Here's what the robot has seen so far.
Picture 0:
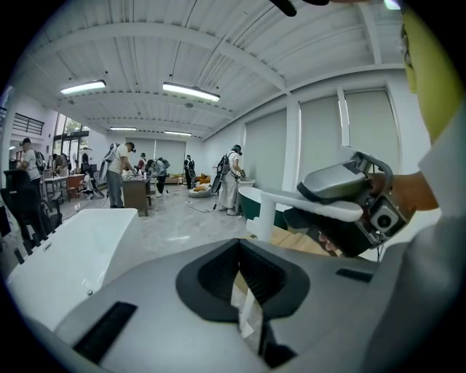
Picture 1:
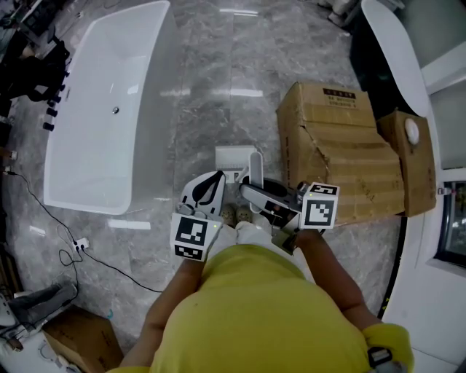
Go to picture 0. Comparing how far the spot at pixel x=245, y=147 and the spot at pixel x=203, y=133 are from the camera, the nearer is the spot at pixel x=245, y=147.
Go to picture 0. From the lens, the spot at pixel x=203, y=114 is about 336 centimetres away.
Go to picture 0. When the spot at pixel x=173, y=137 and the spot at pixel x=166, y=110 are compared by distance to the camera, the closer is the spot at pixel x=166, y=110.
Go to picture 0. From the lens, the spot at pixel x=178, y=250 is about 118 centimetres away.
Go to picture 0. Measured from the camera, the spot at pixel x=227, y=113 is 310 centimetres away.
